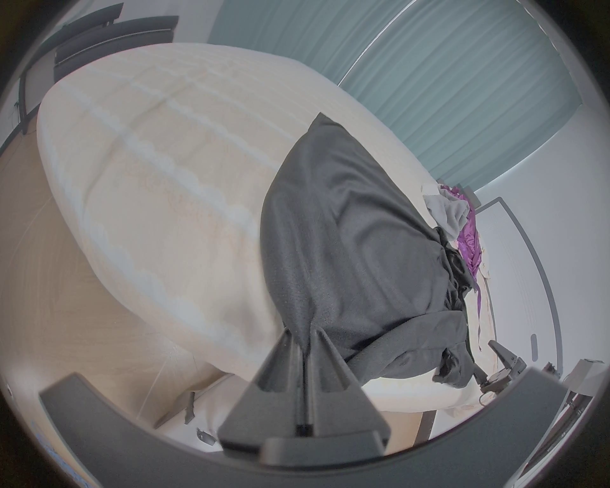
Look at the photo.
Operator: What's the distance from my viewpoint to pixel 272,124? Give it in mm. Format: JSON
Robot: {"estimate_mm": 197}
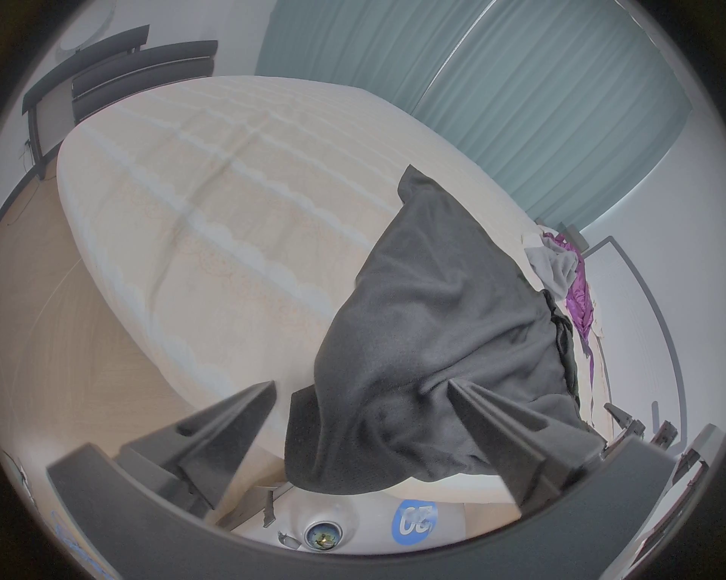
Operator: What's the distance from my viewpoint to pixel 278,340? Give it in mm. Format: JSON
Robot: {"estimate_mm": 107}
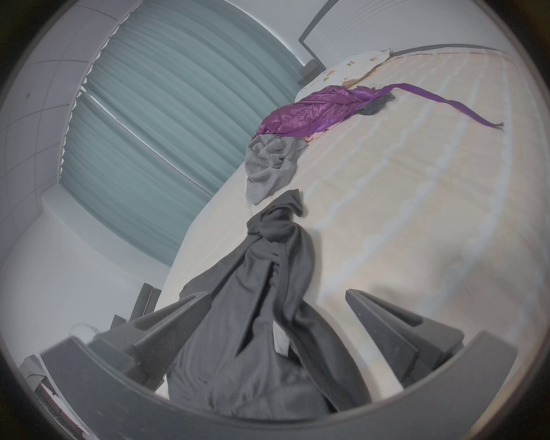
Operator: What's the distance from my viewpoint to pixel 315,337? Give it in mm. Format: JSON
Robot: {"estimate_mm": 108}
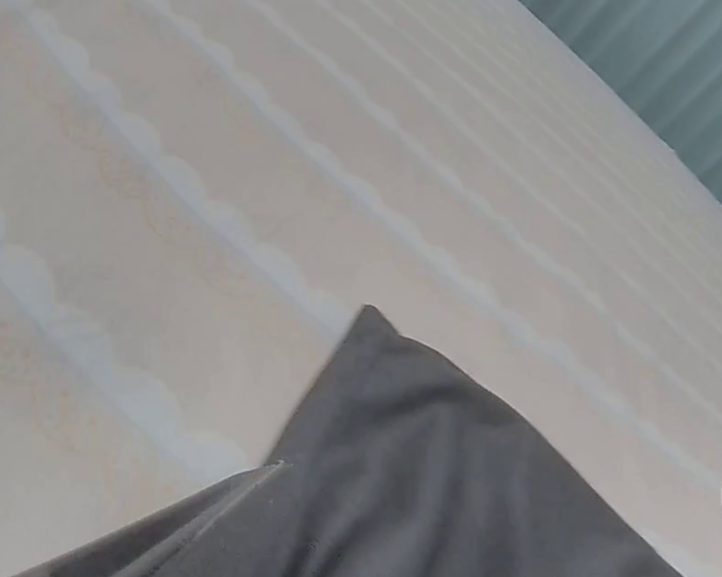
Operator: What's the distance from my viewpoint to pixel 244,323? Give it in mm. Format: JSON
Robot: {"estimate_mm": 179}
